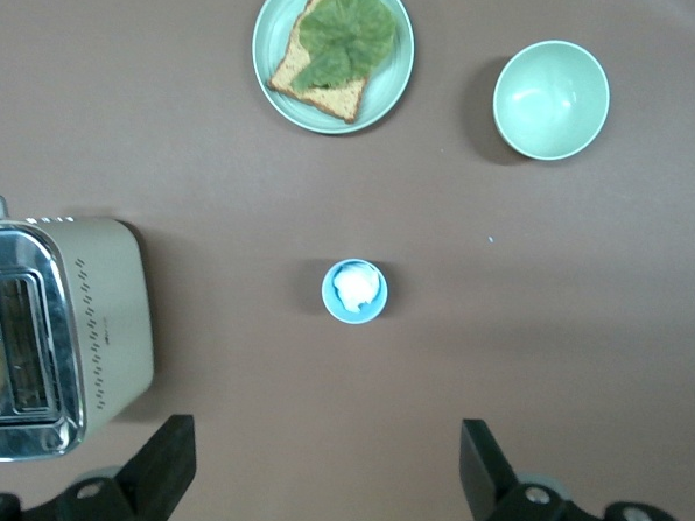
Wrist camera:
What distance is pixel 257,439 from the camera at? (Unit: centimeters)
65.3 centimeters

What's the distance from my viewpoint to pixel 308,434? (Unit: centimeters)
64.9 centimeters

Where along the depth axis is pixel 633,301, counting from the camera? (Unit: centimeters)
60.6 centimeters

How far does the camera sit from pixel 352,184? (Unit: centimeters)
60.5 centimeters

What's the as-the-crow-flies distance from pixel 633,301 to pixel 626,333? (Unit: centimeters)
4.7 centimeters

